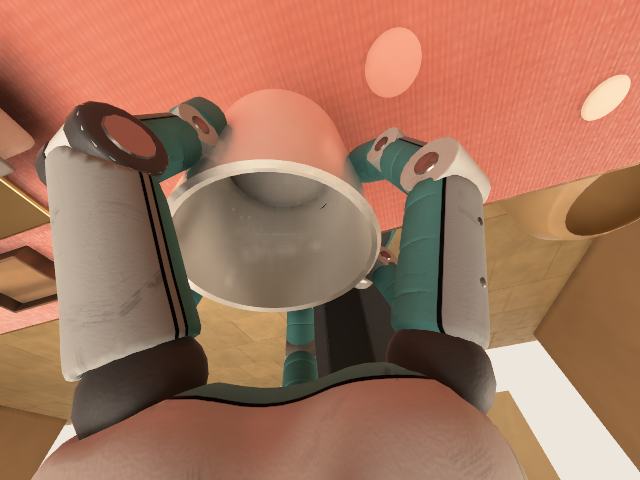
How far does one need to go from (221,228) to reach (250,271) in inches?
1.22

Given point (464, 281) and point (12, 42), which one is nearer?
point (464, 281)

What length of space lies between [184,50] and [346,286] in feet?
0.76

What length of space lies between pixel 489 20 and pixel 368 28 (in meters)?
0.10

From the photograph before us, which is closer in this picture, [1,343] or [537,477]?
[1,343]

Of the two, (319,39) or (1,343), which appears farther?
(1,343)

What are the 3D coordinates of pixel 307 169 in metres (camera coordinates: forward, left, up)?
(0.072, 0.004, 0.021)

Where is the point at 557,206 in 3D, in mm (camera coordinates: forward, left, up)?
(829, -838, 118)

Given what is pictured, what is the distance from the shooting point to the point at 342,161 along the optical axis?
92mm

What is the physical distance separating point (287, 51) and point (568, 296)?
8.640 ft

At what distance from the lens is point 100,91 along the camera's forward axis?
0.21 m

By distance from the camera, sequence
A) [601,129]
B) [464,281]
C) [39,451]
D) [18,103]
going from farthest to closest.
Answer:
[39,451], [601,129], [18,103], [464,281]

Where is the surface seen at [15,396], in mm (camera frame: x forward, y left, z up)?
(2634, 3417, -1756)

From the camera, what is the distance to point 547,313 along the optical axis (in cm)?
211.4

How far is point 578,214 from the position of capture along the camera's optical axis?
1.08 meters

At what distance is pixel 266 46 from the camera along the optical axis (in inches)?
7.72

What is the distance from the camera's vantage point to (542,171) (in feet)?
0.95

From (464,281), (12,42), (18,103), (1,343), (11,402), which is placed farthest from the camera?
(11,402)

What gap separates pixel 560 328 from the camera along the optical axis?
2.01m

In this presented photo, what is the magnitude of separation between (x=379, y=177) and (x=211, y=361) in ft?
9.21

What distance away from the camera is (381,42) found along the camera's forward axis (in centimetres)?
19.8

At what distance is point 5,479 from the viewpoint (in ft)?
8.79

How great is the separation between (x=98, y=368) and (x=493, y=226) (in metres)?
1.73
